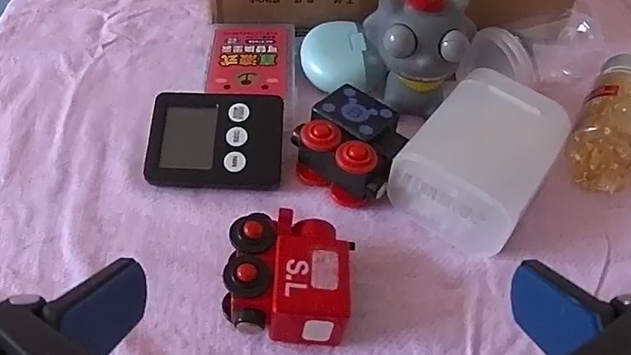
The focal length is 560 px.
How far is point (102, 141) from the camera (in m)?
0.29
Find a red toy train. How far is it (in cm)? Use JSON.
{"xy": [283, 272], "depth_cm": 21.0}
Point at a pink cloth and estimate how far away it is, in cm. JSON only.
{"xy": [25, 191], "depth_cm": 26.1}
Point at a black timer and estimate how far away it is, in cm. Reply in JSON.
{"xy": [204, 140], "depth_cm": 27.9}
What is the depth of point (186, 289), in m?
0.23
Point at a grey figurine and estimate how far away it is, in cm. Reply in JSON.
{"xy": [421, 34], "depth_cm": 28.2}
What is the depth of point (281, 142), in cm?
28.1
